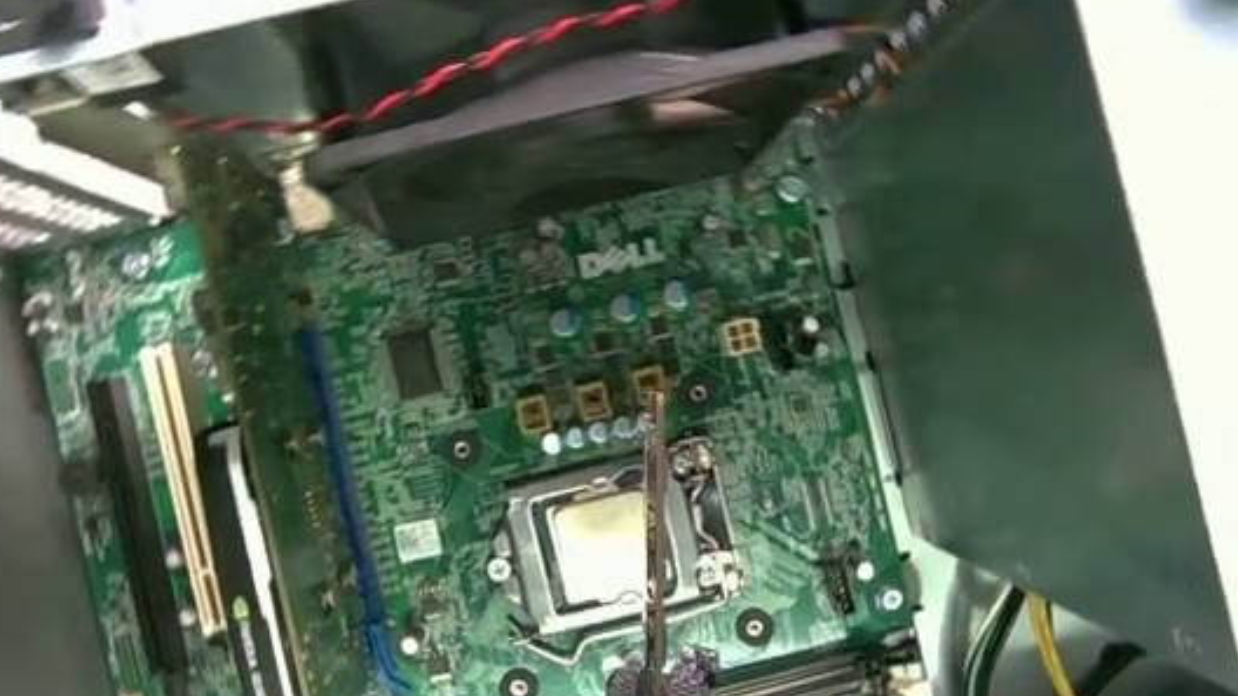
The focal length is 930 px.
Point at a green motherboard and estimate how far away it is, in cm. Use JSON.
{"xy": [439, 401], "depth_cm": 28.8}
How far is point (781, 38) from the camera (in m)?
0.153
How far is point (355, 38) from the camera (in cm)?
14.8
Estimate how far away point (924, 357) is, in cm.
25.7
